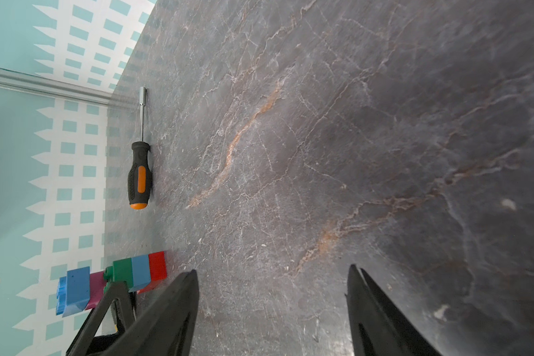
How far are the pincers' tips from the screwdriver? 12.3 in
